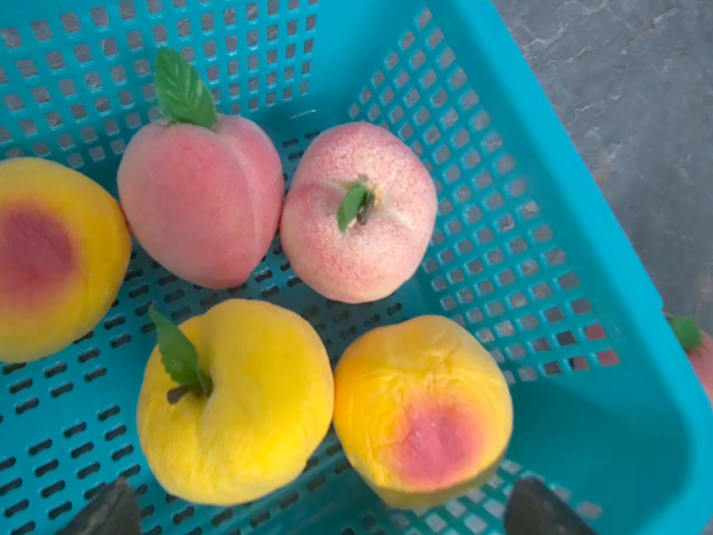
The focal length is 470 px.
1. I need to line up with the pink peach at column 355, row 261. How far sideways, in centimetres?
right by 1.5 centimetres
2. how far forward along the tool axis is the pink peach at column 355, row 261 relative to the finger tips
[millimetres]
109 millimetres
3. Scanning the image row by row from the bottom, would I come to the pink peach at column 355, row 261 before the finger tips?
no
